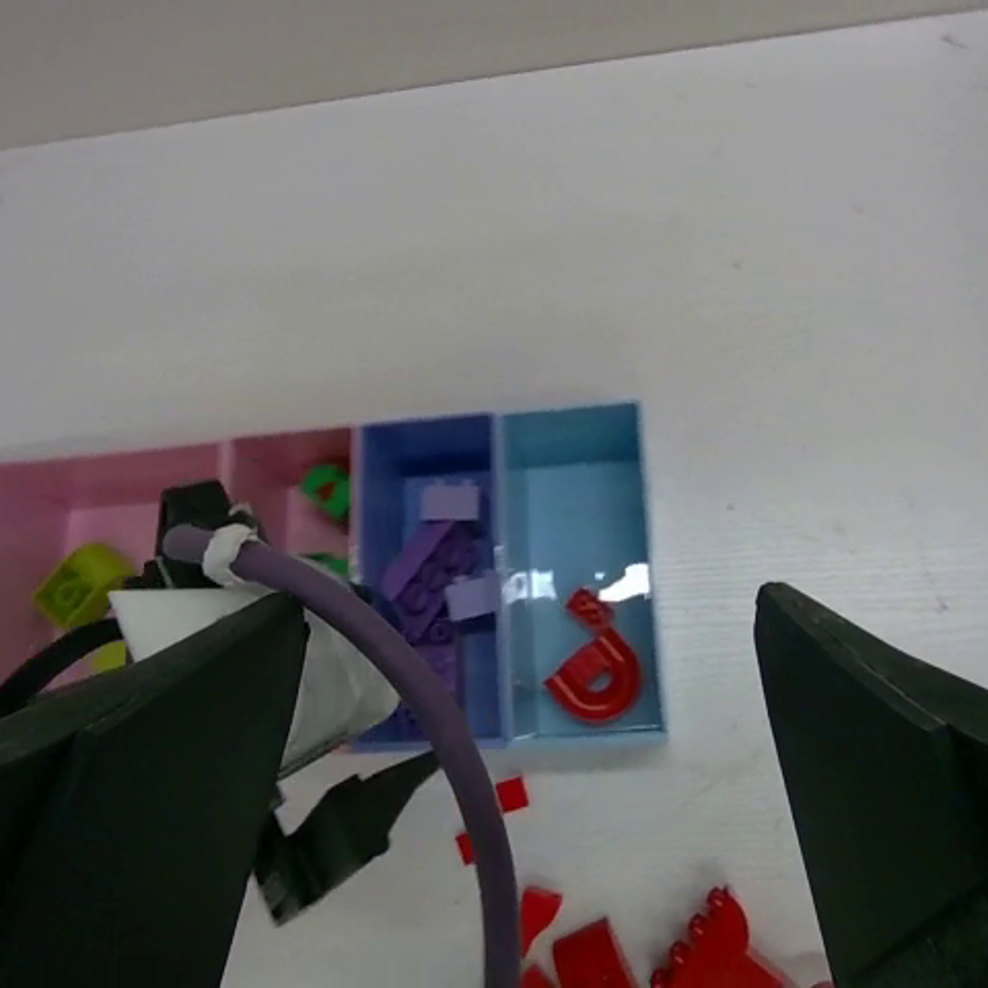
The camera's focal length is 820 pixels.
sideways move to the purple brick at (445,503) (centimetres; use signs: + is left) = 5.5
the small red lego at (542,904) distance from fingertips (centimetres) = 31.7
